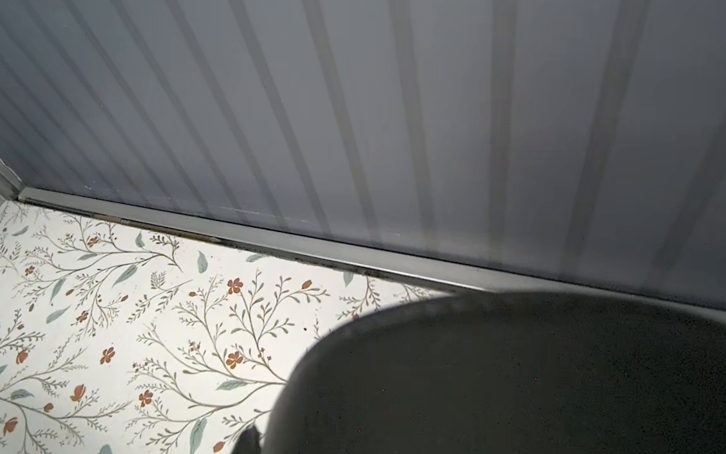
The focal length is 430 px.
Prompt: Given the spot at <2, 77> and the spot at <633, 169>, return the one closer to the camera. Reply in plain English.
Response: That's the spot at <633, 169>.

Prompt: I want to know how far the spot at <404, 193> is from the camera. Reply in plain English.
Response: Roughly 382 mm.

Prompt: How far are the spot at <404, 193> and the spot at <633, 169> from each other? Reply in plain English.
Response: They're about 161 mm apart.

Prompt: What distance separates the spot at <270, 279> from the camera? Reply in plain English.
Response: The depth is 438 mm.

Prompt: distance camera the spot at <197, 302>
Reply in plain English.
Response: Somewhere near 438 mm.

Prompt: Please report the distance between the lens and the spot at <132, 121>. Reply in plain English.
Response: That's 426 mm.

